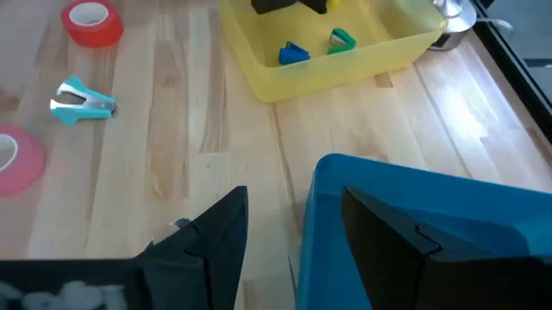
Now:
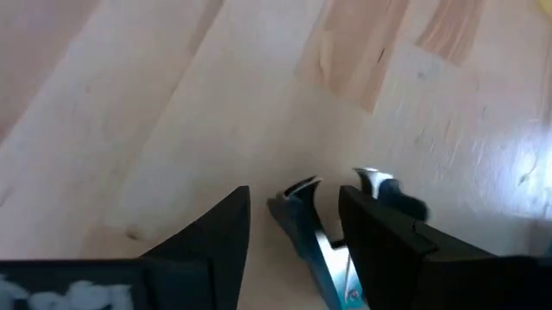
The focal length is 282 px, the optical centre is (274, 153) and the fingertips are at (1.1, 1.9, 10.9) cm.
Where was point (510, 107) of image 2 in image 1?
[261, 157]
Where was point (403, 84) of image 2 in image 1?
[200, 175]
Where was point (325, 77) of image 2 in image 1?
[159, 194]
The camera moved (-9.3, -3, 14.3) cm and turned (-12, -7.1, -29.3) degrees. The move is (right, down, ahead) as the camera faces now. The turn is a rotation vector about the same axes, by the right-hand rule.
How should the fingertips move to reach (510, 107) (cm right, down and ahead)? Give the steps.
In image 1: (261, 157)
Lens distortion: small
With the camera's turn undone = (261, 157) rotated by (12, 7.1, 29.3) degrees = (309, 102)
Disparity in x = 309 - 510 = -201 px
Pixels from centre = 309 - 274 = 35 px
Depth = (focal length · move right - pixels from centre · move ahead) / disparity = (282 · (-9.3) - 35 · 14.3) / (-201) = (-2622.6 - 500.5) / (-201) = -3123.1 / (-201) = 15.5 cm
Right of the camera ≈ 13.2 cm
Down from the camera ≈ -2.6 cm
From the fingertips = (right, down, depth) - fingertips = (13.2, -2.6, 15.5) - (1.1, 1.9, 10.9) = (12.1, -4.5, 4.6) cm
If I closed now, would that point be between the fingertips? no
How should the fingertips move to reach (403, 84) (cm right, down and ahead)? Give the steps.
In image 1: (200, 175)
Lens distortion: small
With the camera's turn undone = (200, 175) rotated by (12, 7.1, 29.3) degrees = (248, 88)
Disparity in x = 248 - 403 = -155 px
Pixels from centre = 248 - 274 = -26 px
Depth = (focal length · move right - pixels from centre · move ahead) / disparity = (282 · (-9.3) - (-26) · 14.3) / (-155) = (-2622.6 - (-371.8)) / (-155) = -2250.8 / (-155) = 14.5 cm
Right of the camera = (x - centre x) · depth / focal length = (403 - 274) · 14.5 / 282 = 6.6 cm
Down from the camera = (y - centre y) · depth / focal length = (84 - 153) · 14.5 / 282 = -3.5 cm
From the fingertips = (right, down, depth) - fingertips = (6.6, -3.5, 14.5) - (1.1, 1.9, 10.9) = (5.5, -5.4, 3.6) cm
If I closed now, would that point be between the fingertips? no
